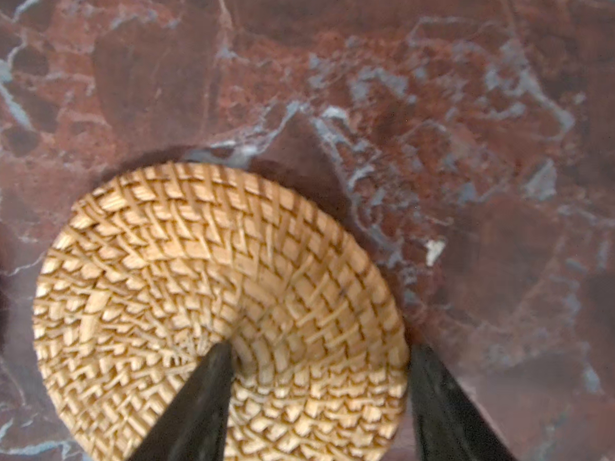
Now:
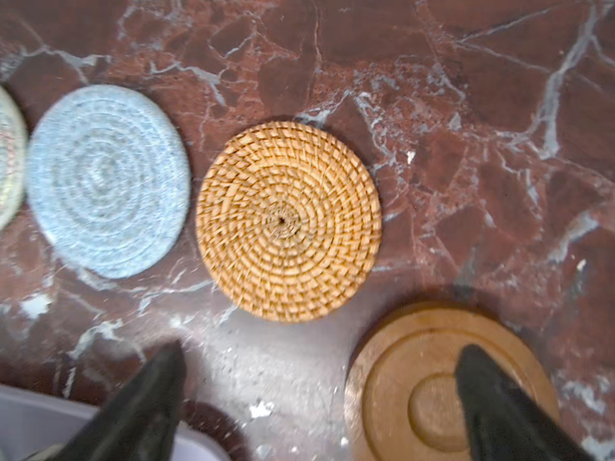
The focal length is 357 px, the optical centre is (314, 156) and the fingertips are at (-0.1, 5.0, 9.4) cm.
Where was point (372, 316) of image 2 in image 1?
out of view
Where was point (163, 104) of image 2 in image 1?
out of view
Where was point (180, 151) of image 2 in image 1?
out of view
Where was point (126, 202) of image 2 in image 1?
out of view
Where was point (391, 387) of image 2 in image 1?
out of view
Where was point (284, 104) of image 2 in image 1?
[156, 130]
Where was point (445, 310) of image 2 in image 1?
out of view
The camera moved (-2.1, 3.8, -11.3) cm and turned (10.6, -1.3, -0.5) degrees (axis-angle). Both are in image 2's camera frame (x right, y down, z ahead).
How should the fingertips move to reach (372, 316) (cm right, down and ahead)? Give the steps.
Match in image 1: out of view, so can't triangulate
Depth ≈ 20.2 cm
Right of the camera ≈ 3.3 cm
Down from the camera ≈ 8.5 cm
Offset = (right, down, depth) − fingertips = (3.3, 8.5, 20.2) − (-0.1, 5.0, 9.4) = (3.4, 3.5, 10.8) cm
Between the fingers? no
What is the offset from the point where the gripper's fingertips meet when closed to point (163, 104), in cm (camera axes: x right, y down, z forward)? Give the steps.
Match in image 1: out of view, so can't triangulate
Depth ≈ 21.6 cm
Right of the camera ≈ -9.1 cm
Down from the camera ≈ -2.9 cm
Offset = (right, down, depth) − fingertips = (-9.1, -2.9, 21.6) − (-0.1, 5.0, 9.4) = (-9.0, -7.9, 12.2) cm
Between the fingers? no
